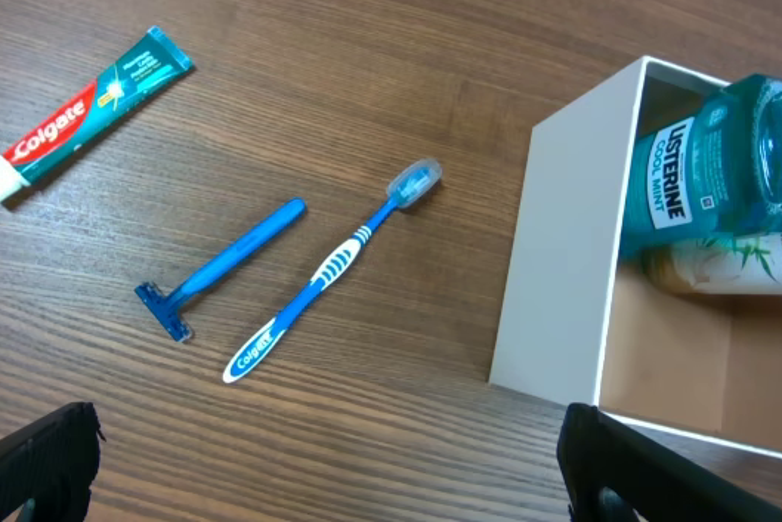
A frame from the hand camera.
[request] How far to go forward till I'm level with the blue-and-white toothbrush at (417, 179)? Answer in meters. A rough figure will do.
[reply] approximately 0.22 meters
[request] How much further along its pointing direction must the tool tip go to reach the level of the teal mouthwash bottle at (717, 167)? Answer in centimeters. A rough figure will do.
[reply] approximately 13 centimeters
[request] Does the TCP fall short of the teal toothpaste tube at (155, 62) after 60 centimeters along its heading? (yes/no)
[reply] no
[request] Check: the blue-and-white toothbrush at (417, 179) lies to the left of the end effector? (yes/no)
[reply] no
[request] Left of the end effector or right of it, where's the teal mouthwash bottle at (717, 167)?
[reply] right
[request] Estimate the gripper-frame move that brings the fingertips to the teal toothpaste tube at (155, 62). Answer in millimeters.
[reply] 109 millimeters left; 50 millimeters up; 248 millimeters forward
